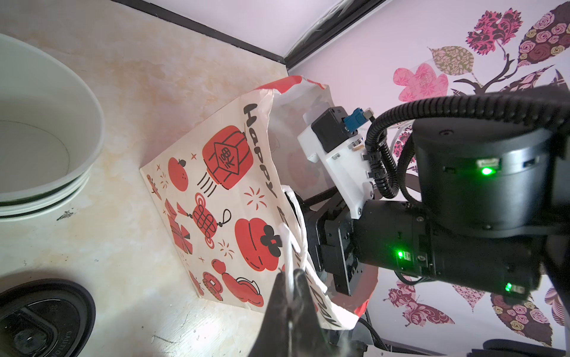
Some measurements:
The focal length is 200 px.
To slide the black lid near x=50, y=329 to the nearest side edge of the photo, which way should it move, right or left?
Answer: left
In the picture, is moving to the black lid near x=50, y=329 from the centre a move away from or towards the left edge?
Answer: towards
